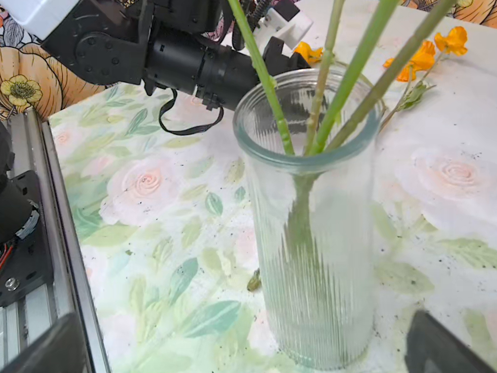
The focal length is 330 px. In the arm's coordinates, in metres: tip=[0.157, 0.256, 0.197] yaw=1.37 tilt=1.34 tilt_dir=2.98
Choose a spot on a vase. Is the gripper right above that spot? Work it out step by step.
Vase: at (312, 238)
Spot straight below the gripper: below the image
Offset right in the image ≈ 0.029 m
Offset up in the image ≈ 0.059 m
Image right, in the arm's axes = (cos(yaw), sin(yaw)) = (cos(1.37), sin(1.37)) = (0.199, 0.980)
Image up, in the arm's axes = (-sin(yaw), cos(yaw)) = (-0.980, 0.199)
Move = offset right * image right + offset up * image up = 0.029 * (0.199, 0.980) + 0.059 * (-0.980, 0.199) = (-0.052, 0.040) m
New position = tip + move = (0.157, 0.256) + (-0.052, 0.040) = (0.105, 0.296) m
Length of the move = sqrt((-0.052)^2 + 0.040^2) = 0.066 m
Lined up (within 0.02 m)? 0.066 >= 0.02, so no
